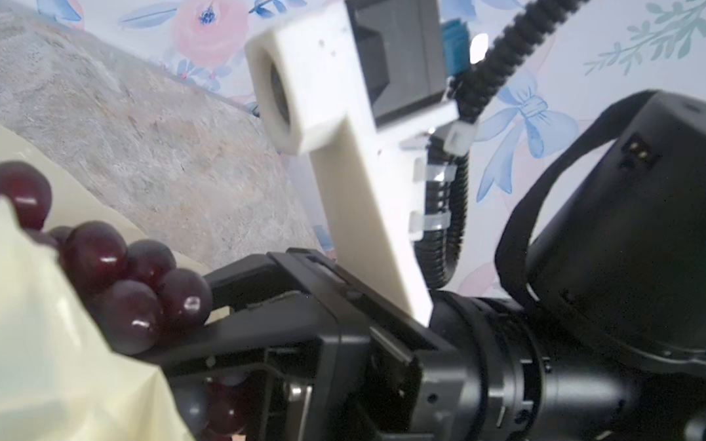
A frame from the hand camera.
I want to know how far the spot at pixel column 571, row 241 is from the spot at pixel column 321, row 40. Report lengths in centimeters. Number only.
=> 10.2
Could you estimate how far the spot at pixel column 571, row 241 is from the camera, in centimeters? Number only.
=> 16.2
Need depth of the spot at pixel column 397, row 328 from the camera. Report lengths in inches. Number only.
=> 4.9
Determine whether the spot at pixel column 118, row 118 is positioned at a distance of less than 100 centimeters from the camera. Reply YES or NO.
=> YES
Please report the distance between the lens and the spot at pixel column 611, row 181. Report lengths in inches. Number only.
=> 6.1
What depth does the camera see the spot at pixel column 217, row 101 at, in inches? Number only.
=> 28.7
